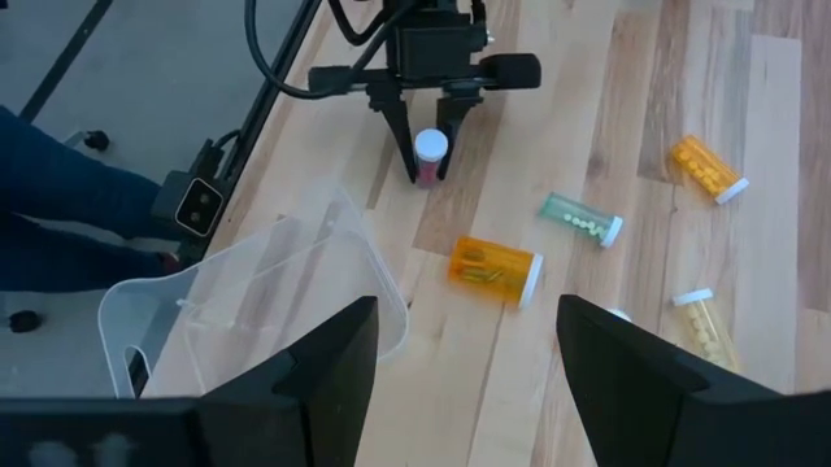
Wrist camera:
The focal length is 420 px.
Question: For a 2 cm opening, is the yellow-orange bottle at x=497, y=270 narrow enough? Return JSON.
Answer: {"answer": false}

Question: Sanity check: how long is the yellow-orange bottle at x=497, y=270 really in centimetres? Return JSON.
Answer: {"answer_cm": 7.0}

Question: the white cap at x=431, y=140 how wide
[centimetres] Return JSON.
Answer: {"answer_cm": 2.7}

